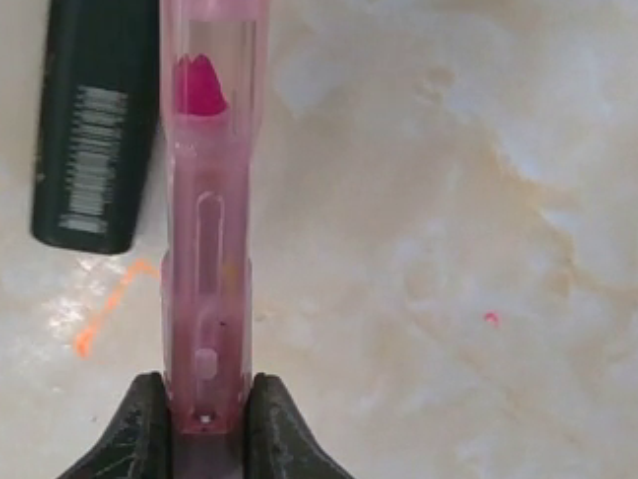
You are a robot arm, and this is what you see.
pixel (308, 198) depth value (inches): 8.1
measured depth of pixel (528, 105) (inches): 8.2
dist pixel (463, 146) to pixel (465, 178) (inches): 0.3
depth of pixel (465, 178) (inches): 8.3
spatial distance pixel (487, 312) to pixel (388, 385) (inches): 1.3
depth to pixel (554, 58) (inches): 8.1
